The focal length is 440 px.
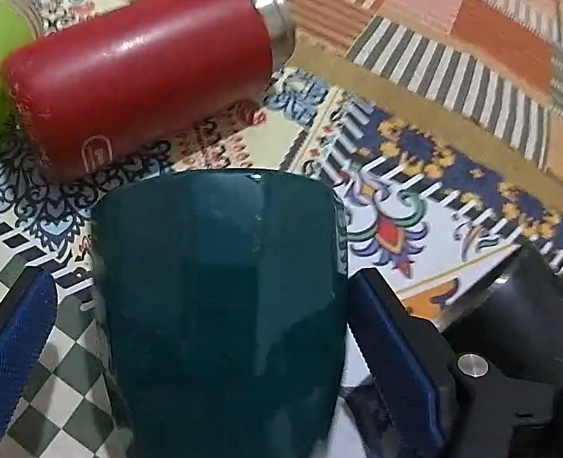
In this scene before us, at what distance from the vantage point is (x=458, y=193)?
8.09 inches

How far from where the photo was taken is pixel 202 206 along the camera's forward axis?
91 millimetres

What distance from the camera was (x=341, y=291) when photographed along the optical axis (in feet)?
0.355

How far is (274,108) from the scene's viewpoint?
213 mm

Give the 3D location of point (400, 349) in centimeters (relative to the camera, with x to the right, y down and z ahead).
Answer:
(2.6, 2.6, 8.9)

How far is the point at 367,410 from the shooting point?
15.1 cm

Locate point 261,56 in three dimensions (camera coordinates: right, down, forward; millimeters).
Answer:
(-7, -71, 174)

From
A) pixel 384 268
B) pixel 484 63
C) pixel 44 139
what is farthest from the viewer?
pixel 484 63

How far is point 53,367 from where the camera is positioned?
0.454 feet

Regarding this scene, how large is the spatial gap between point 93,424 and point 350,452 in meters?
0.089

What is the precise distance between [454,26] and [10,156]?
62.9 centimetres

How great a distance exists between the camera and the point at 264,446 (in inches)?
3.51

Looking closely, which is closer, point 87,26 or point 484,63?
point 87,26

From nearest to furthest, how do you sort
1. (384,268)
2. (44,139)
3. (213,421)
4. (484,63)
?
(213,421) < (44,139) < (384,268) < (484,63)

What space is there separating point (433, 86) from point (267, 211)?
1.585 feet

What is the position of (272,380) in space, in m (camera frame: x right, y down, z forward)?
(-0.001, 0.032, 0.090)

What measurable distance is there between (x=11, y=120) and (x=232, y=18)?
12.3cm

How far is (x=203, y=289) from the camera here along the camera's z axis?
0.088 meters

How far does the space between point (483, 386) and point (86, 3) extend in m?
0.295

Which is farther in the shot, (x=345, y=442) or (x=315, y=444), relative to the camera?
(x=345, y=442)

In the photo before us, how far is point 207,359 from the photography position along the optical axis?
87mm

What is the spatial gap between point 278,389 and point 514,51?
0.687m

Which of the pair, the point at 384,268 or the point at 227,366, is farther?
the point at 384,268
